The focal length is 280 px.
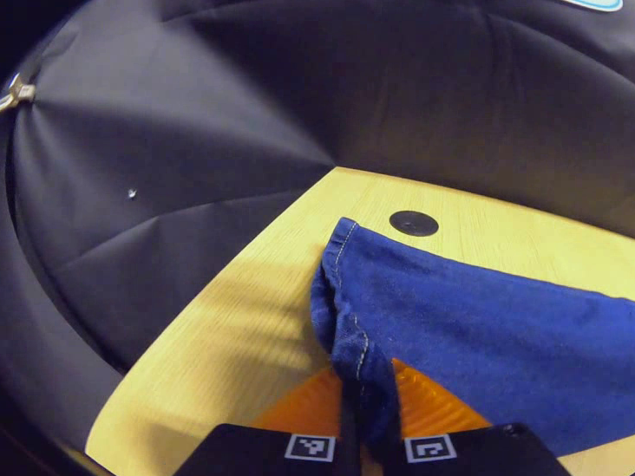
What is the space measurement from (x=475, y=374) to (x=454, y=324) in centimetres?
4.6

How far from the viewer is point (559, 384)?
0.347 ft

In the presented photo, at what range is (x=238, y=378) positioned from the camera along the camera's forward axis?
147mm

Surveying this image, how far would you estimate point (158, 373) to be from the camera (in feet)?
0.47

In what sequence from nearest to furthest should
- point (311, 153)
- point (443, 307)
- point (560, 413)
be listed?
point (560, 413)
point (443, 307)
point (311, 153)

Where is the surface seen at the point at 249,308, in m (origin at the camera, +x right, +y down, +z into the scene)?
(-0.053, 0.059, 0.200)

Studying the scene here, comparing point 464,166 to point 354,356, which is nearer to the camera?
point 354,356

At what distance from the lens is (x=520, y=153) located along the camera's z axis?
280 millimetres

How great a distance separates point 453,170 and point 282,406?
0.39m

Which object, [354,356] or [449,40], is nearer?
[354,356]

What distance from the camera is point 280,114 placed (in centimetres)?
35.6

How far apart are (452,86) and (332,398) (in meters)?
0.35

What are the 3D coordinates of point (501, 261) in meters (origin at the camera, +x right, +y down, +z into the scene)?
(0.196, 0.029, 0.249)

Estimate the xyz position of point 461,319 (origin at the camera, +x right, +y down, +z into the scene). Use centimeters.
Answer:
(10.1, 6.7, 17.1)

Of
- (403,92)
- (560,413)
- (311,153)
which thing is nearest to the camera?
(560,413)

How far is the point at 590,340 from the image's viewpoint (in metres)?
0.13

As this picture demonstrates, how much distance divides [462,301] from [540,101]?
0.918 feet

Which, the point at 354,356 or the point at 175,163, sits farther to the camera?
the point at 175,163

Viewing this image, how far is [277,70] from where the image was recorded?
0.30m

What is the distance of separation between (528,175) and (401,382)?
1.227 feet

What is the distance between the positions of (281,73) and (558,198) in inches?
17.99

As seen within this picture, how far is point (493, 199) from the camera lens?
0.37 m

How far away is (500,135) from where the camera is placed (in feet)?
0.90
